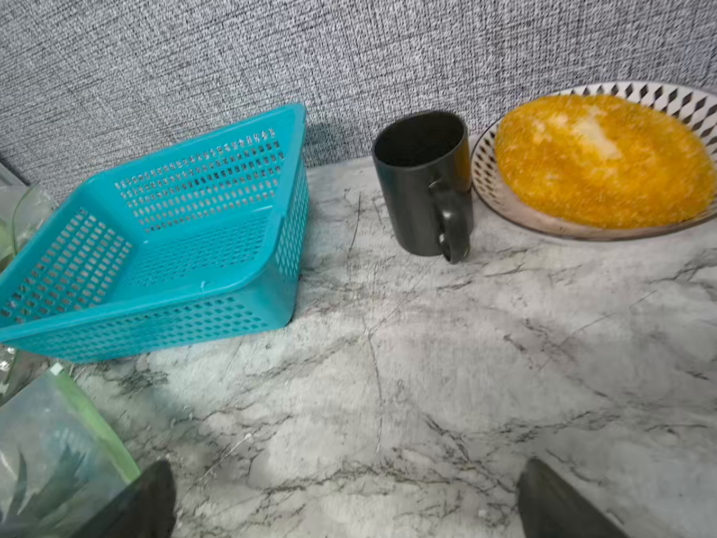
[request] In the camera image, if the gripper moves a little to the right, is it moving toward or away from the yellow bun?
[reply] Toward.
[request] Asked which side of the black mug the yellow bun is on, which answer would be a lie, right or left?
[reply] Left.
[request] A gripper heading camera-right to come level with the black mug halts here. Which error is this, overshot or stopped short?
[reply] Stopped short.
